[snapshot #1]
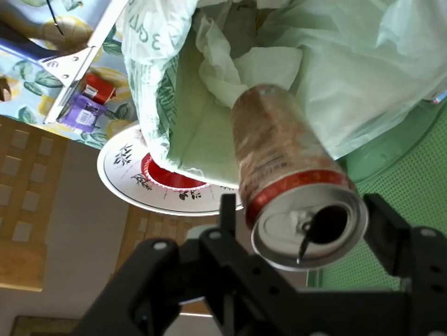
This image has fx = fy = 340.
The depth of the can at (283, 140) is 17.7 centimeters.
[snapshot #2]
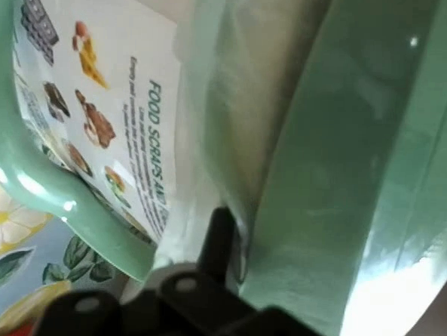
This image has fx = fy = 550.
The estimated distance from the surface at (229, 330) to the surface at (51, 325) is 3.4 centimeters.
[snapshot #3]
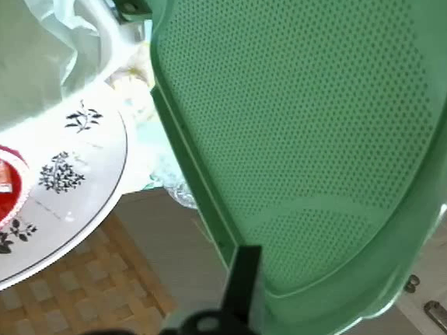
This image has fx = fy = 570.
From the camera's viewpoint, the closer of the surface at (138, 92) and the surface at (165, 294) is the surface at (138, 92).
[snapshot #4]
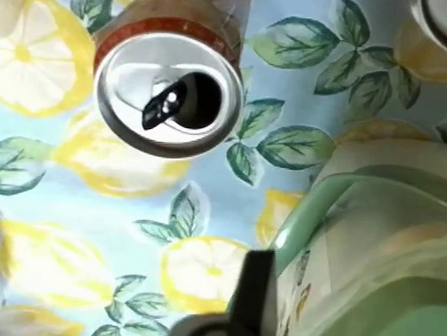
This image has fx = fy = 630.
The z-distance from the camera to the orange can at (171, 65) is 23.7 centimeters.
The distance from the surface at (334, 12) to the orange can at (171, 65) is 17.0 centimeters.
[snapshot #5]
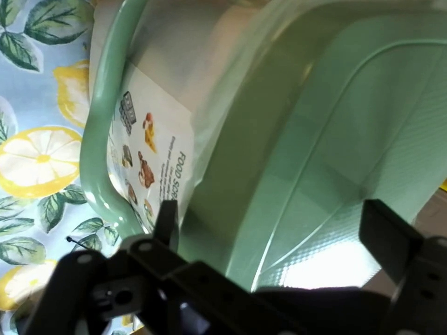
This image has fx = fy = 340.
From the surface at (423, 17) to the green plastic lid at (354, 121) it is 4.2 centimeters.
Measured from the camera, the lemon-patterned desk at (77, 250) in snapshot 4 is 46.7 centimeters away.
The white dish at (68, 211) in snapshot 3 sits 70.8 centimeters from the camera.
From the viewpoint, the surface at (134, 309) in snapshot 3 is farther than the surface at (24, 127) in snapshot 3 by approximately 76.3 centimeters.
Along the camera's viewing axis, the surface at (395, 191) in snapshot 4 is 31.8 centimeters out.
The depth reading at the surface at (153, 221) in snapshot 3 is 149.5 centimeters.
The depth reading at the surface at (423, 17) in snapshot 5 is 12.4 centimeters.
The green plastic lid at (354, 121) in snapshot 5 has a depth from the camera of 13.1 centimeters.
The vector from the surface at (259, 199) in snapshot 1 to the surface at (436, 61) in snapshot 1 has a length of 16.8 centimeters.
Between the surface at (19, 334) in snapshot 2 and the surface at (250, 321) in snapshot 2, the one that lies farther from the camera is the surface at (19, 334) in snapshot 2.
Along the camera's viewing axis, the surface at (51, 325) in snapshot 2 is 10.6 centimeters out.
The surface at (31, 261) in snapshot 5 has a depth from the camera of 34.8 centimeters.
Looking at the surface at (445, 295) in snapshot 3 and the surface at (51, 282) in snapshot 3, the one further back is the surface at (445, 295) in snapshot 3.
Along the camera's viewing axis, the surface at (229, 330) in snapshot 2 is 9.4 centimeters out.
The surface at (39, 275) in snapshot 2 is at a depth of 43.5 centimeters.
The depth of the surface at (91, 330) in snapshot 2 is 10.3 centimeters.
